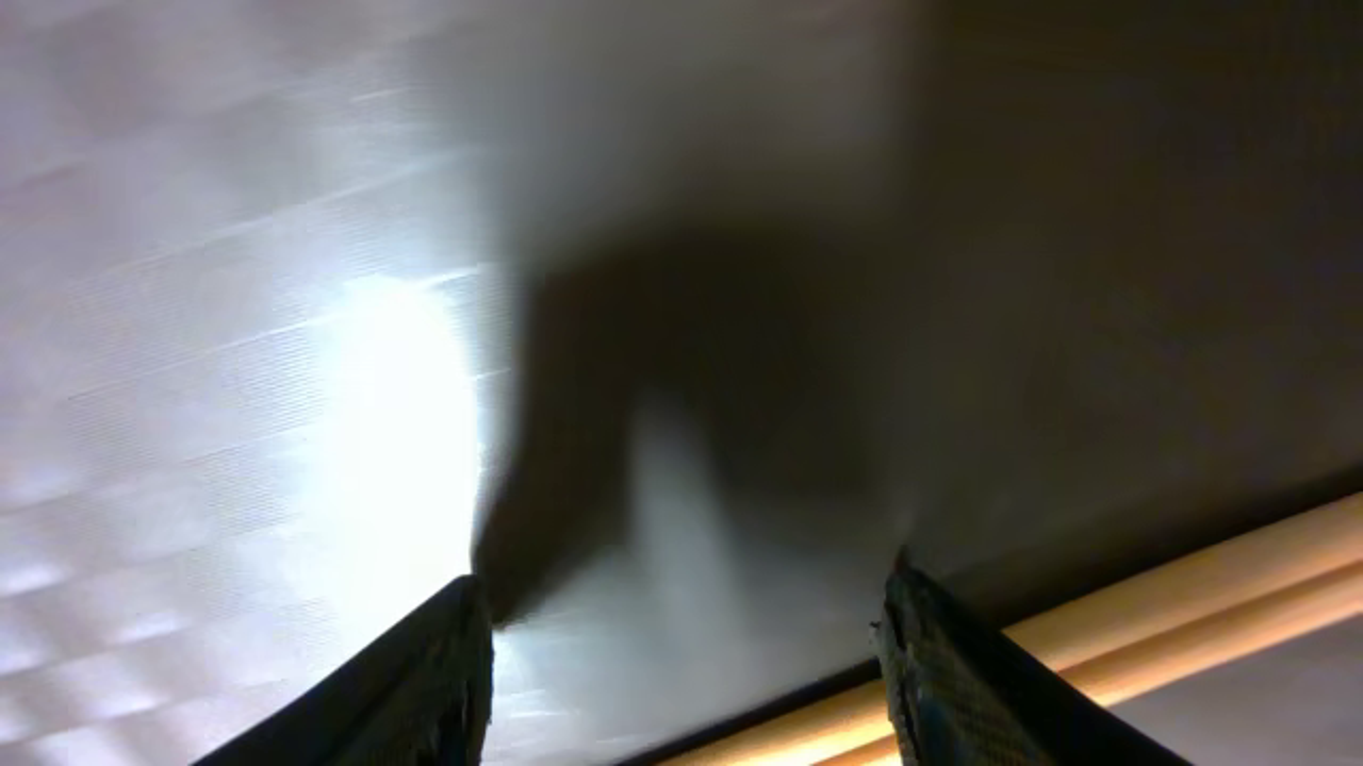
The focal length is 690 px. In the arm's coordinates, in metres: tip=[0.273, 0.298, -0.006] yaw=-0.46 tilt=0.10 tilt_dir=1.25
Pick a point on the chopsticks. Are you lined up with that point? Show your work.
Chopsticks: pixel (1193, 592)
Where the gripper would land: (674, 617)
Error right in the picture: about 0.071 m
Error up in the picture: about 0.006 m
Picture right, in the arm's axes = (cos(yaw), sin(yaw)) = (cos(-0.46), sin(-0.46)) = (0.896, -0.444)
Picture up, in the arm's axes = (-sin(yaw), cos(yaw)) = (0.444, 0.896)
Move = error right * picture right + error up * picture up = 0.071 * (0.896, -0.444) + 0.006 * (0.444, 0.896) = (0.066, -0.026) m
New position = tip + move = (0.273, 0.298) + (0.066, -0.026) = (0.339, 0.272) m
Length of the move = sqrt(0.066^2 + (-0.026)^2) = 0.071 m
Lined up (within 0.02 m)? 0.071 >= 0.02, so no
